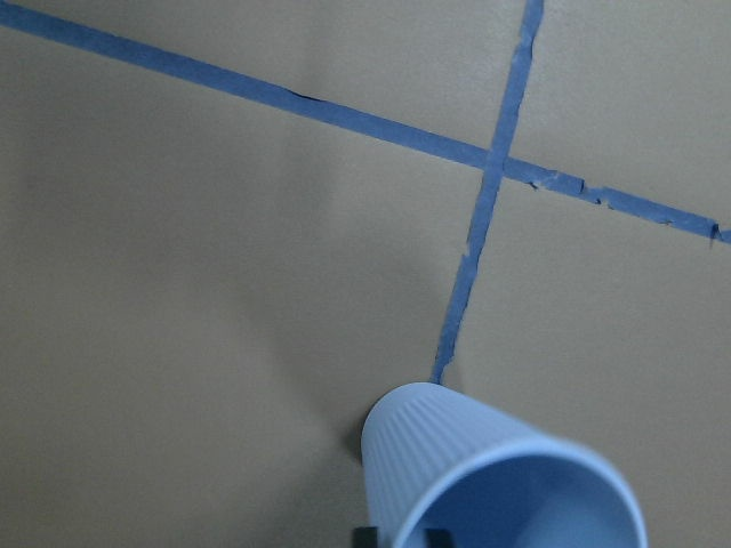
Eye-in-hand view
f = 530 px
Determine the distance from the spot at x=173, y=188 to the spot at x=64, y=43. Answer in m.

~0.075 meters

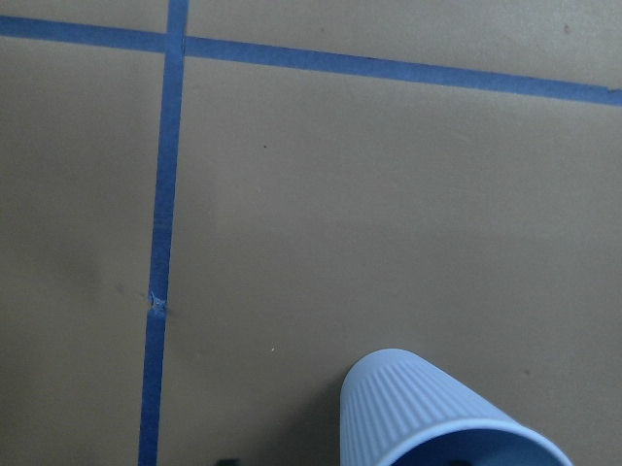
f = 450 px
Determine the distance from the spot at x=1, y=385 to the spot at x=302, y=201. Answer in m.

~0.184 meters

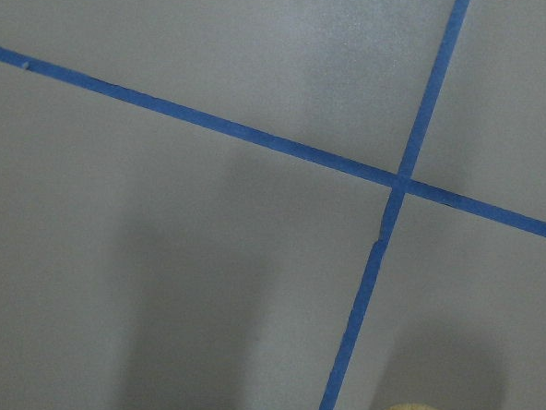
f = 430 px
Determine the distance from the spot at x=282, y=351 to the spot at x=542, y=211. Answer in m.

~0.208 meters

